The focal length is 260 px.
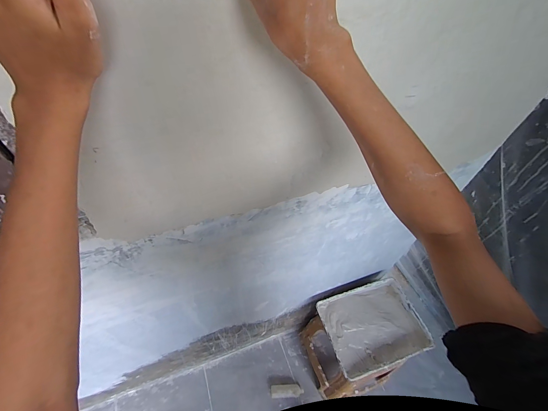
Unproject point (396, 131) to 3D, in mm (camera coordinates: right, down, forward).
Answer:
(115, -70, 246)

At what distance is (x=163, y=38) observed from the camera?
24.5cm

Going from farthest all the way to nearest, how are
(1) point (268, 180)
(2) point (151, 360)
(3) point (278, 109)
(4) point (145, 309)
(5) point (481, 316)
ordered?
(2) point (151, 360), (4) point (145, 309), (1) point (268, 180), (3) point (278, 109), (5) point (481, 316)

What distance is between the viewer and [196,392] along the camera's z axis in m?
1.19

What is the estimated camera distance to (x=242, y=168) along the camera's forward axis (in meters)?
0.41

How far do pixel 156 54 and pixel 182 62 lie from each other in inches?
0.95

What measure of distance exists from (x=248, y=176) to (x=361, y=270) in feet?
2.56

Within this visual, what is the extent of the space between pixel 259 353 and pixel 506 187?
4.019 feet

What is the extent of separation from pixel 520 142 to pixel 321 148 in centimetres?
63.6

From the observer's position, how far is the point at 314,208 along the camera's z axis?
0.56m

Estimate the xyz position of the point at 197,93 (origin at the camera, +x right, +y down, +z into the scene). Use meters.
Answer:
(-0.086, -0.127, 0.296)

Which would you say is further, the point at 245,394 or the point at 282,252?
the point at 245,394

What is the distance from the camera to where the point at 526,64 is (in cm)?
46.2

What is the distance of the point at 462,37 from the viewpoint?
37.1 cm

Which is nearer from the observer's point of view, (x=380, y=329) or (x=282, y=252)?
(x=282, y=252)

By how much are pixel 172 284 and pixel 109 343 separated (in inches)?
13.20

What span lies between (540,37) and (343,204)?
41.9 cm

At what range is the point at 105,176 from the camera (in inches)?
12.98

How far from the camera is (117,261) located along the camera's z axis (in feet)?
1.50

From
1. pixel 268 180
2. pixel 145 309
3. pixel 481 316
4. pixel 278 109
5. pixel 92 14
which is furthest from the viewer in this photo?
pixel 145 309

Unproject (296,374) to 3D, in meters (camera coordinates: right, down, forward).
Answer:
(0.107, 0.808, 1.245)

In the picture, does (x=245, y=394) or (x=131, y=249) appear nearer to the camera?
(x=131, y=249)

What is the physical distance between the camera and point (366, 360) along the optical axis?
2.948ft
